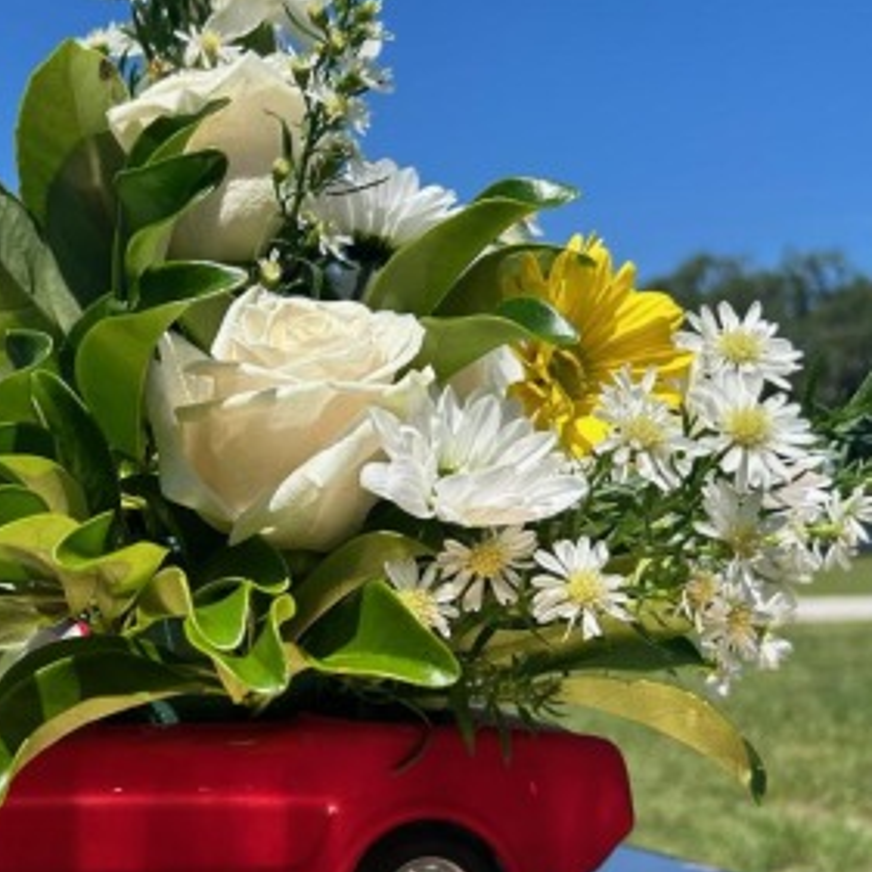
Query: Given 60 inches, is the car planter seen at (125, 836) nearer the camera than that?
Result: Yes
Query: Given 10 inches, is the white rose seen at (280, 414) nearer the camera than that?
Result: No
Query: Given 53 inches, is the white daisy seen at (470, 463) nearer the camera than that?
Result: Yes
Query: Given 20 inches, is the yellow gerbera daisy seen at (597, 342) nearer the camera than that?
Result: No
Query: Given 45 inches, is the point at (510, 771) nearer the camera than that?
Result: Yes
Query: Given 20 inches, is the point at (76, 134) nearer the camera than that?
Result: No
